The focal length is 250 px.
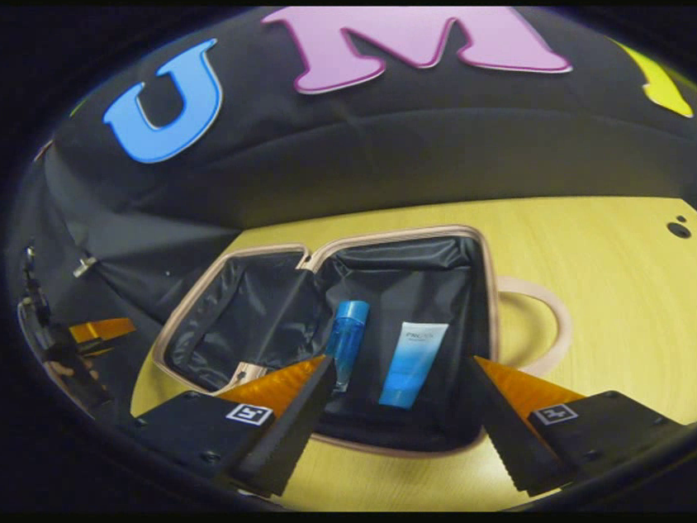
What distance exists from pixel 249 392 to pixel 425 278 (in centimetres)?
26.5

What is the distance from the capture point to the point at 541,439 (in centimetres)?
3.7

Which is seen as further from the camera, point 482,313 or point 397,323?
point 397,323

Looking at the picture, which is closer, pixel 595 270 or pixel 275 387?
pixel 275 387

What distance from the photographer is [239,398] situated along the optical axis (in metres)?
0.086

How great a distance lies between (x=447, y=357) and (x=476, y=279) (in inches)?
4.01

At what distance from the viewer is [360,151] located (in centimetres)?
35.5

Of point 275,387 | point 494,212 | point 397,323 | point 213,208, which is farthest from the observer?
point 213,208

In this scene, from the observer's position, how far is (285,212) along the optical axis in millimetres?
517

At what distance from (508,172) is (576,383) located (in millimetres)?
363

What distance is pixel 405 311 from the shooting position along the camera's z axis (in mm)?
286

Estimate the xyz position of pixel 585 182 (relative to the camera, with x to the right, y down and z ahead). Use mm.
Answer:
(411, -183, 262)

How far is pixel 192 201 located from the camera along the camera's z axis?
0.501 m

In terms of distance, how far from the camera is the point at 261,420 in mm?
65

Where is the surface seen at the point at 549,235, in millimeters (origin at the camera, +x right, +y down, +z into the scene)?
(300, -53, 285)

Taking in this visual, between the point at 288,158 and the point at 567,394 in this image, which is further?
the point at 288,158

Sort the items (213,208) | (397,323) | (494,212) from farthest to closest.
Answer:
(213,208)
(494,212)
(397,323)

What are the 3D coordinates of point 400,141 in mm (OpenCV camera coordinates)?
(68, -204, 325)

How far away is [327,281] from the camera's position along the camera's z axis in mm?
355

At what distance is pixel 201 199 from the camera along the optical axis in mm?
493

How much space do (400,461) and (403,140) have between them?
1.467 feet

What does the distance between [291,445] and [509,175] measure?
45.4cm

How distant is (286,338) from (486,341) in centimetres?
21.5
